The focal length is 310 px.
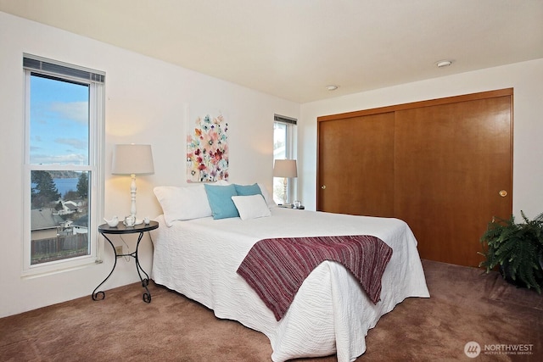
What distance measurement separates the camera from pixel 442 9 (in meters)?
2.24

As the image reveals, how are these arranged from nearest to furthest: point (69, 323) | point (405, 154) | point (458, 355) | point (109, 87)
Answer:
point (458, 355) → point (69, 323) → point (109, 87) → point (405, 154)

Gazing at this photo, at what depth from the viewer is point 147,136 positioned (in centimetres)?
315

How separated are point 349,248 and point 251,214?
53.2 inches

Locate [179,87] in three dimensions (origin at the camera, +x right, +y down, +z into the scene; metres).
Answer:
(-1.03, -1.04, 3.42)

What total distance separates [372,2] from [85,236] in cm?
309

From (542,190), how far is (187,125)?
3.81m

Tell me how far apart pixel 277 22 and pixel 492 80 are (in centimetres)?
265

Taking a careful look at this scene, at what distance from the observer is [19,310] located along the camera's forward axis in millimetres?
2385

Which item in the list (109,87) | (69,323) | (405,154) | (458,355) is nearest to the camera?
(458,355)

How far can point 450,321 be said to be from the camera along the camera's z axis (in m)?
2.28

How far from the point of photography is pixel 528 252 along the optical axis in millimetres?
2816

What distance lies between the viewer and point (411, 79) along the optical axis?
3871 mm

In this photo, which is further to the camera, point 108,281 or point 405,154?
point 405,154

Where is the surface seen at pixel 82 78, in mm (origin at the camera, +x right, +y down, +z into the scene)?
(-1680, -914, 2732)

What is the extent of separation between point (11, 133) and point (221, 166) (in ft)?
6.65

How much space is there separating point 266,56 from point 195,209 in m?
1.71

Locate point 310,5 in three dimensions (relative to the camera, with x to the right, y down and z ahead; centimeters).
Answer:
(28, -126, 220)

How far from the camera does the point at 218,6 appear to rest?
2.21 metres

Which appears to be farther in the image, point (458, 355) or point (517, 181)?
point (517, 181)

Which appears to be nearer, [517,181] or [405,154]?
[517,181]

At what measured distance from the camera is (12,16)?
2.34 meters

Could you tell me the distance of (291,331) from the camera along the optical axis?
181 centimetres
